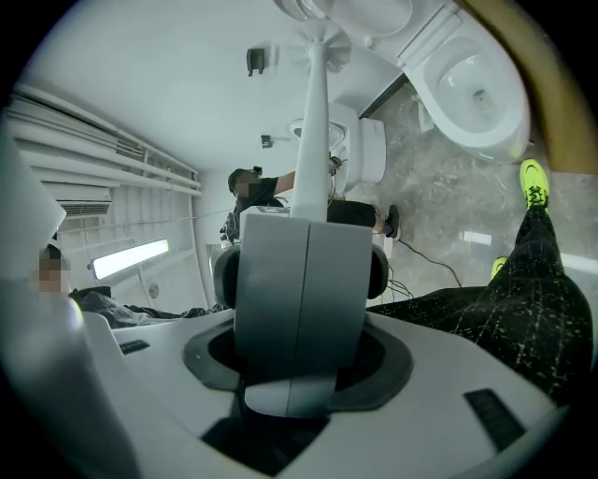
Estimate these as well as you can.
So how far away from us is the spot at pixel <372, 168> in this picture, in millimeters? In camera coordinates, the spot at pixel <372, 168> has a depth of 1078 mm.
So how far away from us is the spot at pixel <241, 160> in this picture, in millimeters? Measured from the camera, the spot at pixel <241, 160> is 2148 mm away.
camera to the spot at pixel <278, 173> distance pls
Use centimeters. Along the camera's viewing axis, the spot at pixel <278, 173> is 233.1 cm out.
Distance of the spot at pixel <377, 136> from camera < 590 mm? no
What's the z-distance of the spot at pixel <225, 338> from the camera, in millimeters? The spot at pixel <225, 338> lies at roughly 65 mm from the camera.
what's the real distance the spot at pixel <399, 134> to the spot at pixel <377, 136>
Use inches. The real-world distance between the spot at pixel <399, 134> and the spot at pixel <377, 136> is approximately 7.8 in.
